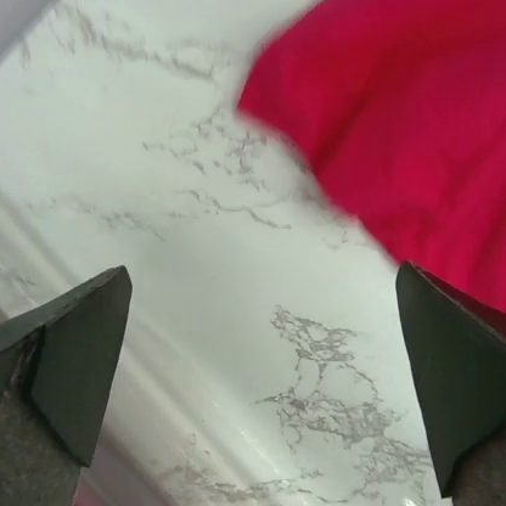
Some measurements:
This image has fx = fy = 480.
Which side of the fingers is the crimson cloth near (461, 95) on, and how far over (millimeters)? right: 113 millimeters
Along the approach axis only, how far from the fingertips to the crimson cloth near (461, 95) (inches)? 6 inches
